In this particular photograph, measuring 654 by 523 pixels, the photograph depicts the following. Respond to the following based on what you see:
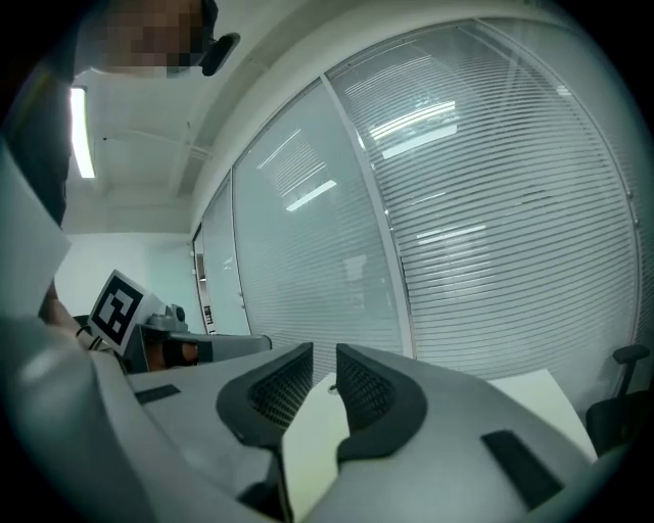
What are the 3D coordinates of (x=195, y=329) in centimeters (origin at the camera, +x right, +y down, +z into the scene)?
(-216.8, 108.2, 198.2)

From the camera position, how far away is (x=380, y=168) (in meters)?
0.492

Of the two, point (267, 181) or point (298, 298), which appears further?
point (267, 181)

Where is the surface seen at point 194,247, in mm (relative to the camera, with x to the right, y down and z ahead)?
(-2385, -292, 2278)

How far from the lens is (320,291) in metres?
0.666

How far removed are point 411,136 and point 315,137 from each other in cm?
46.2

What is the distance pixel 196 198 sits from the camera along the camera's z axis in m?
2.027

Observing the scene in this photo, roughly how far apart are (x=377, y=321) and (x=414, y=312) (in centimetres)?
13.4

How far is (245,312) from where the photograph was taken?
1.053 meters

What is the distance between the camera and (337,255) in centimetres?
60.9

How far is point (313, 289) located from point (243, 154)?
4.200 feet

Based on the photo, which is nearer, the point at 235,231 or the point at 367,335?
the point at 367,335

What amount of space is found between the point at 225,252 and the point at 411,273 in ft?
4.647

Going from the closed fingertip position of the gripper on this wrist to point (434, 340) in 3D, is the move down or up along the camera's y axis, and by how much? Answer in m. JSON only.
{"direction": "down", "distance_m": 0.199}

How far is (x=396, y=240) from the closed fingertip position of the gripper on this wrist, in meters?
0.462

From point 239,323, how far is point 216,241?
871mm

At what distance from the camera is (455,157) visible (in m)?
0.346

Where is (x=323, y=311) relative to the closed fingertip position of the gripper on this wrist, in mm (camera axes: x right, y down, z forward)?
(-9, 154, 555)

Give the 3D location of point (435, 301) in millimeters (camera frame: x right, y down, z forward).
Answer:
(339, 119, 418)

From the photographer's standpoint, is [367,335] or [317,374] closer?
[367,335]

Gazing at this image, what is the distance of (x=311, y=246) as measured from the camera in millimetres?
682

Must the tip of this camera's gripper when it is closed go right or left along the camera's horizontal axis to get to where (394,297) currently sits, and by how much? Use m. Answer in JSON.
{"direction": "right", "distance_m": 0.234}

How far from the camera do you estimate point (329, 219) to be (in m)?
0.622

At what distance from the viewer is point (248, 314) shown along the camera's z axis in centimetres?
103.5

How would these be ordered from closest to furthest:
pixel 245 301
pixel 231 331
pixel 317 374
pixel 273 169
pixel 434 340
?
pixel 434 340, pixel 317 374, pixel 273 169, pixel 245 301, pixel 231 331

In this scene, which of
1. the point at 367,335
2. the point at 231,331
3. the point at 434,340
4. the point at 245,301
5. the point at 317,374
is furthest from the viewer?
the point at 231,331

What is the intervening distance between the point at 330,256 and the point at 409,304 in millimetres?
344
